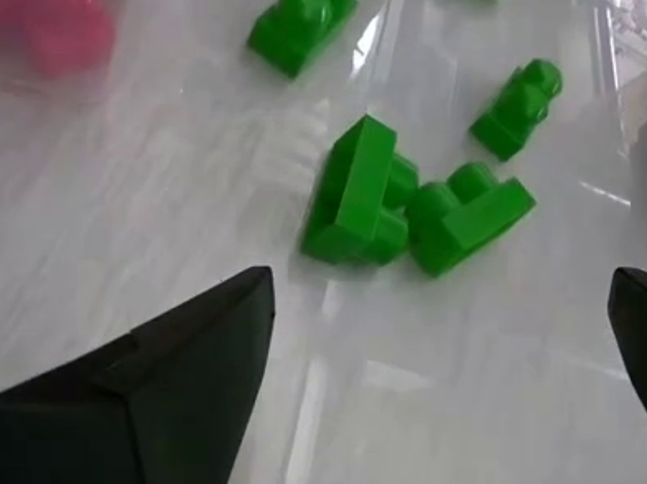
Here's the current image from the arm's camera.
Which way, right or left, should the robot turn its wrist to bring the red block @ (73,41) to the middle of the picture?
left
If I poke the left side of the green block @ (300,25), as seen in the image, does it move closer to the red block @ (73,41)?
no
